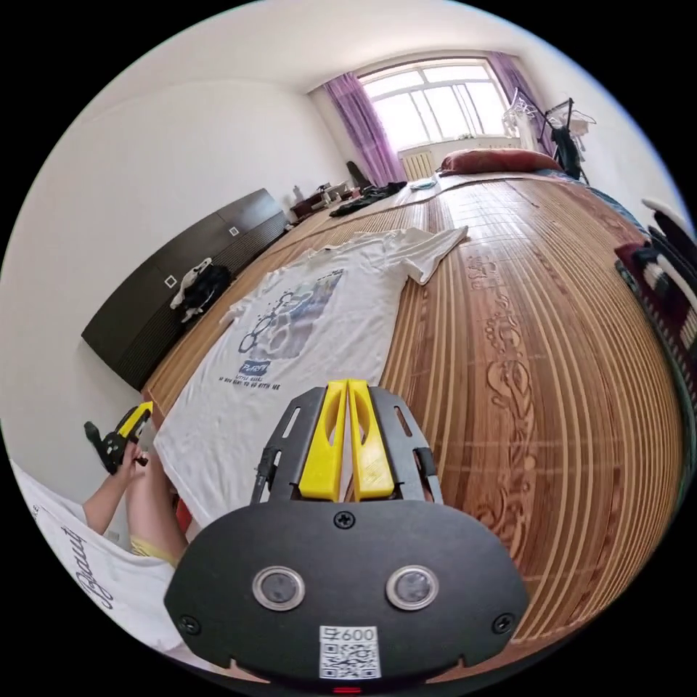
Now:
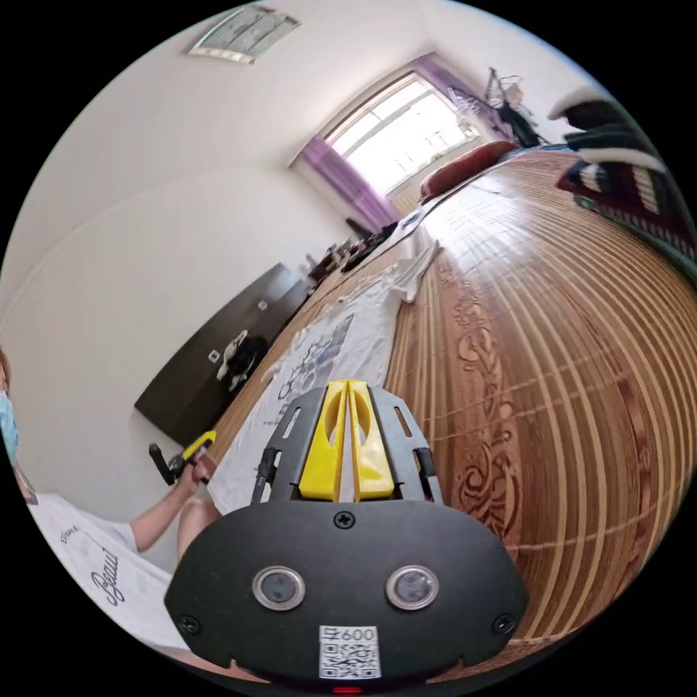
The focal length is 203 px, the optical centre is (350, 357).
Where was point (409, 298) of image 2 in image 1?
[422, 279]
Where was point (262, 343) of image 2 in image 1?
[225, 275]
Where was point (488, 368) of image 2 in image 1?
[520, 412]
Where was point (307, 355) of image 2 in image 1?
[279, 304]
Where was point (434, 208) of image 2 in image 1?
[458, 186]
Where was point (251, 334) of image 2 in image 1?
[215, 262]
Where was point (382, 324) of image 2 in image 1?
[382, 297]
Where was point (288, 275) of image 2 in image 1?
[269, 203]
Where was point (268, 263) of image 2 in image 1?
[251, 188]
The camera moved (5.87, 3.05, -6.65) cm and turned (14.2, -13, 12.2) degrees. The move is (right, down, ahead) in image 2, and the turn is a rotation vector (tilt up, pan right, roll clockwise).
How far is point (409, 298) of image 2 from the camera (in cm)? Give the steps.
Match in image 1: (422, 279)
Lens distortion: small
Corrected for the turn = (422, 279) rotated by (-14.2, 13, -12.2) degrees = (457, 309)
Parallax in x = 457 − 409 = 48 px
Pixels from centre = 457 − 350 = 107 px
Depth = (focal length × move right − pixels from centre × move ahead) ÷ parallax = (203 × 5.87 − 107 × (-6.65)) ÷ 48 = (1191.61 − (-711.55)) ÷ 48 = 1903.16 ÷ 48 = 39.6 cm
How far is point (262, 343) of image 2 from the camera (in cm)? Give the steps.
Match in image 1: (225, 275)
Lens distortion: too large to triangulate
Estimated depth ≈ 140.7 cm
